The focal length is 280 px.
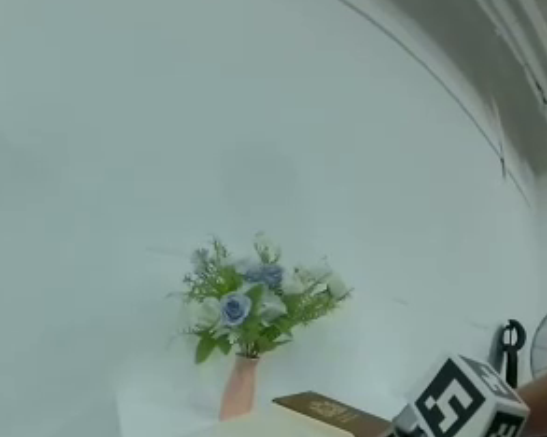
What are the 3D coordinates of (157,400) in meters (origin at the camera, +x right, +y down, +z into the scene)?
(-0.214, 0.365, 0.454)

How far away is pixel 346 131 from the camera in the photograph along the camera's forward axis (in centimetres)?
92.6

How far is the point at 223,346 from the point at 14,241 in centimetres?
42.7

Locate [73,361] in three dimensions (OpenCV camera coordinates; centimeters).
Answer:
(-35.7, 25.4, 38.0)

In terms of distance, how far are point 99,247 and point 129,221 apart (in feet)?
0.262

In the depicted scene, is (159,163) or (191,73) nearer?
(159,163)

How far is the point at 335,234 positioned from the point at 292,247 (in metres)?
0.155

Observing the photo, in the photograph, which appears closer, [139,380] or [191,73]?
[139,380]

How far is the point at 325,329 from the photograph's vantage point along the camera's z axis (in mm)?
737

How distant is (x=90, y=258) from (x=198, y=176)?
0.952 feet

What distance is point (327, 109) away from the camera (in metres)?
0.899

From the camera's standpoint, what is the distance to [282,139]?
77.1cm

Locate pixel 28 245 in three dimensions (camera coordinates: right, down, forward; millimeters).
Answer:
(-432, 23, 385)

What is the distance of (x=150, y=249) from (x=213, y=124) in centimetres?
33.1

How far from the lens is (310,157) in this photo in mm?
813

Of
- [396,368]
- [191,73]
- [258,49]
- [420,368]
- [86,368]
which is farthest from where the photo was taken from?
[420,368]

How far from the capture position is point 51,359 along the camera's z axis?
1.166 feet

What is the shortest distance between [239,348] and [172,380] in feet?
0.568

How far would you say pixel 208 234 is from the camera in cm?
59.8

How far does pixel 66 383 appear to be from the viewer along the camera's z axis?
0.359 metres

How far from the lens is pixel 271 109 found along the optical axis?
77.4cm

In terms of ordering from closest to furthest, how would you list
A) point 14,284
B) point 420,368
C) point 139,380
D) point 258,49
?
point 14,284, point 139,380, point 258,49, point 420,368
